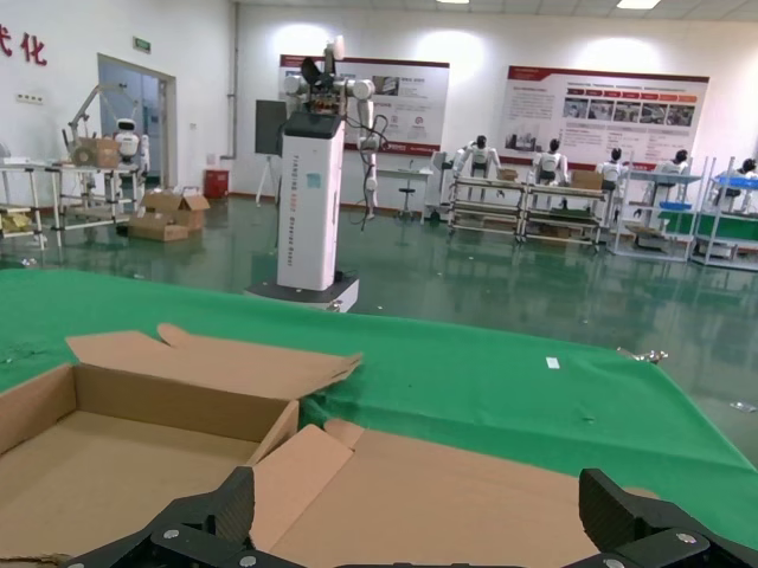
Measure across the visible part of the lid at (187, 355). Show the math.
Actual size ≈ 31.0 cm
Edge pixels: (72, 337), (339, 380)
Size in pixels = sqrt((339 - 72)^2 + (380 - 337)^2) = 270 px
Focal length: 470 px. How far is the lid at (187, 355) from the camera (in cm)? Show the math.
Distance from the camera = focal length * actual size / size in pixels = 470 * 31.0 / 270 = 54.0 cm
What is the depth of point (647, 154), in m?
6.318
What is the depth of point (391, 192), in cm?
687.8
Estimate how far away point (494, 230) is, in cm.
648.2
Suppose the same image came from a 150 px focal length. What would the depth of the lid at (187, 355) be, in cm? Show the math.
Distance from the camera = focal length * actual size / size in pixels = 150 * 31.0 / 270 = 17.2 cm
